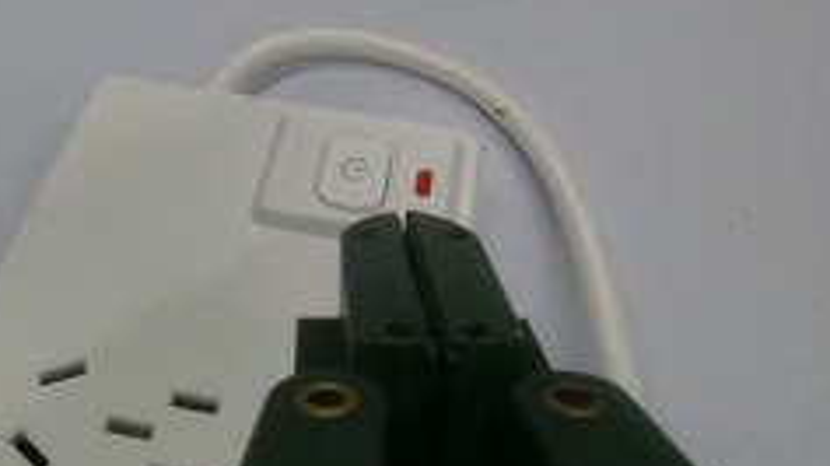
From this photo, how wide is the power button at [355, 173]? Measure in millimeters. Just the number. 13
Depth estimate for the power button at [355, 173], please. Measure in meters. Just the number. 0.151
